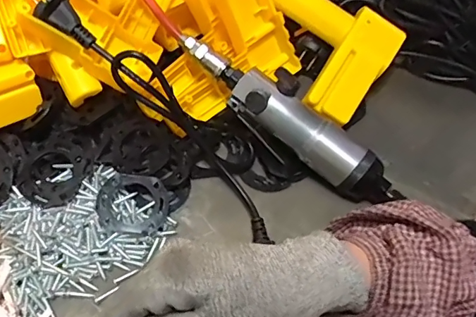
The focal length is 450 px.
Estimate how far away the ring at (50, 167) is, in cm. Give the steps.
Edge pixels: (69, 141), (36, 204)
True size ≈ 6.0 cm
Size in the image = sqrt((69 - 36)^2 + (204 - 141)^2) = 71 px
Depth = focal length * true size / size in the image = 450 * 6.0 / 71 = 38.0 cm
